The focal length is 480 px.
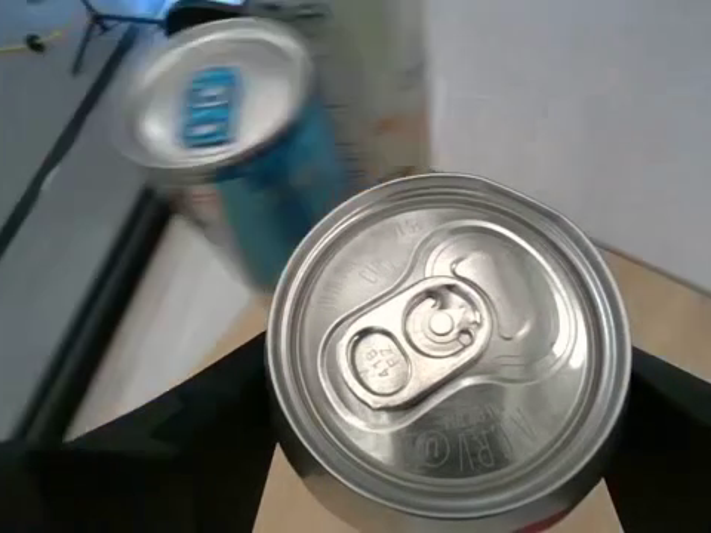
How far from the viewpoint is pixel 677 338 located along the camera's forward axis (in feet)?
0.655

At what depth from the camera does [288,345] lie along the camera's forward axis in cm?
8.2

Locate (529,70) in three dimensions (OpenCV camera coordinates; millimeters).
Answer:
(127, -143, 346)

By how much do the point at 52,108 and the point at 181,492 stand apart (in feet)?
6.897

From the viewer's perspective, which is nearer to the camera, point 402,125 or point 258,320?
point 402,125

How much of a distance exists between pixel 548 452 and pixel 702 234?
10.29 inches

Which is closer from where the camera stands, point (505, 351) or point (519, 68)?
point (505, 351)

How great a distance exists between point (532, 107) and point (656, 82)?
0.278 ft

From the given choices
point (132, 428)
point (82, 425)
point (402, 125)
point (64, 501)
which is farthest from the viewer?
point (82, 425)

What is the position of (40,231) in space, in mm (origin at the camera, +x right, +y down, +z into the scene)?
(-979, -108, 1497)

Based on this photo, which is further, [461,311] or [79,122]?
[79,122]

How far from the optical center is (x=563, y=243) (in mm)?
83

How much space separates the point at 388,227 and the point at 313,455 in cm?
4.1

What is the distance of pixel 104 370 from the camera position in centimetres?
29.5

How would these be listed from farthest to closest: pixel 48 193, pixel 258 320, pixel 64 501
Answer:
pixel 48 193 > pixel 258 320 > pixel 64 501

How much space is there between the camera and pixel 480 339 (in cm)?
7.8

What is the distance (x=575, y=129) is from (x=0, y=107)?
7.121ft

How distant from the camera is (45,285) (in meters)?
1.404

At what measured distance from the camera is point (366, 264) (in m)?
0.086

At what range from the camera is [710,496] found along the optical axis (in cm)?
6.2

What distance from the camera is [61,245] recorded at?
145.8cm

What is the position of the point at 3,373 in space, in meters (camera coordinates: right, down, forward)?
(-0.954, 0.292, 1.300)

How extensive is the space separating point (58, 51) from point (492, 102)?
2162 millimetres
